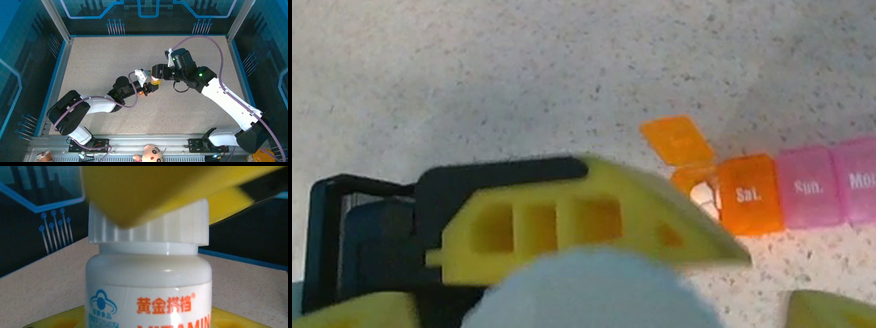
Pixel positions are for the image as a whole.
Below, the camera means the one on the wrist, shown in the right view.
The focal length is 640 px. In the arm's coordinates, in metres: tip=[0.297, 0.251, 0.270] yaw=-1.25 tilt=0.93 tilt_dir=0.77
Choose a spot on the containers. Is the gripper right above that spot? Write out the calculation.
Containers: pixel (808, 185)
Going straight down, the gripper lands at: (597, 325)
Offset right in the picture ≈ -0.017 m (as if seen from straight overhead; perspective puts the point's pixel right of the landing spot)
Offset up in the picture ≈ 0.062 m
Picture right, in the arm's axes = (cos(yaw), sin(yaw)) = (cos(-1.25), sin(-1.25)) = (0.315, -0.949)
Picture up, in the arm's axes = (-sin(yaw), cos(yaw)) = (0.949, 0.315)
Move = offset right × picture right + offset up × picture up = -0.017 × (0.315, -0.949) + 0.062 × (0.949, 0.315) = (0.053, 0.036) m
Target = tip + move = (0.297, 0.251) + (0.053, 0.036) = (0.350, 0.287) m
Distance to move = √(0.053² + 0.036²) = 0.064 m
Lined up (within 0.02 m)? 0.064 ≥ 0.02, so no
